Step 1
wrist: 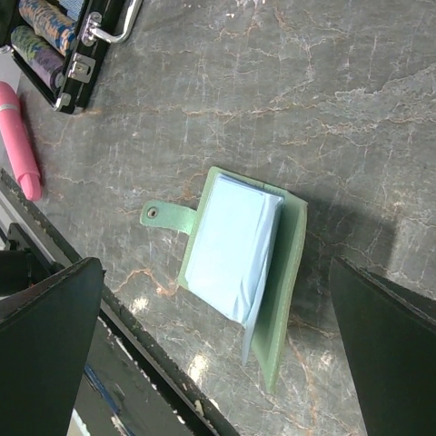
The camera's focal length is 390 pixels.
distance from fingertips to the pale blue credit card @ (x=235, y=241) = 13.8 cm.
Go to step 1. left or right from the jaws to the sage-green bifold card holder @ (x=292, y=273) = Right.
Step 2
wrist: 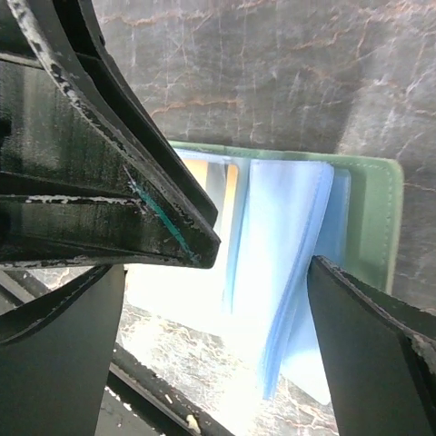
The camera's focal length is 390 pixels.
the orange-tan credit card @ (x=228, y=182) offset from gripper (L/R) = Right by 0.6 cm.
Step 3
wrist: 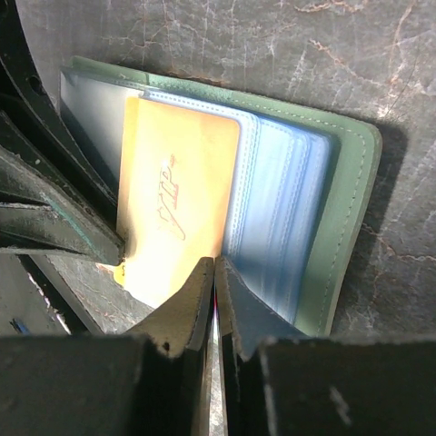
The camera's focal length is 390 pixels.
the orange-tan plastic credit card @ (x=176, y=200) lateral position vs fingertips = Left by 1.5 cm.
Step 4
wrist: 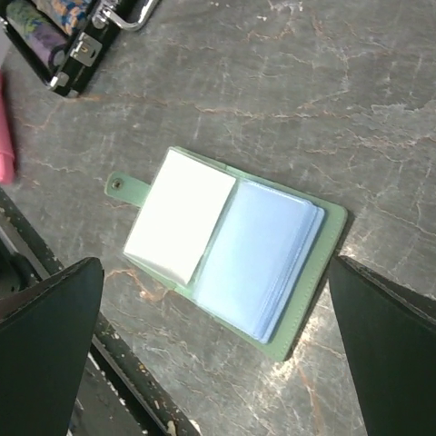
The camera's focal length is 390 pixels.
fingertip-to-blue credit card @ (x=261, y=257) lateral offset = Right by 2.9 cm.
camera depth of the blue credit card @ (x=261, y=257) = 25.8 cm.
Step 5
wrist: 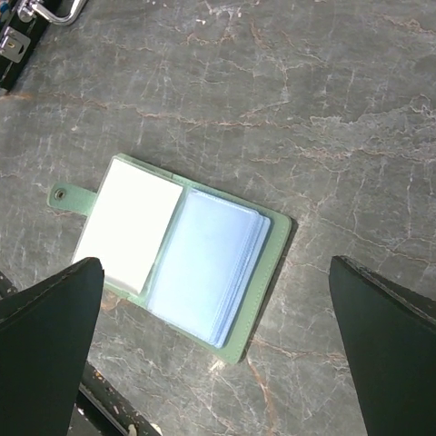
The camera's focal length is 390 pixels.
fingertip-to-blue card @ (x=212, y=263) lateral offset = Left by 0.3 cm.
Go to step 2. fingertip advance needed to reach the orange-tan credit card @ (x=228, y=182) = 6.0 cm.
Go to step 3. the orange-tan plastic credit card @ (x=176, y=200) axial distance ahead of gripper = 2.1 cm.
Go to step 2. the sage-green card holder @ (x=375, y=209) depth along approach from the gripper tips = 2.8 cm.
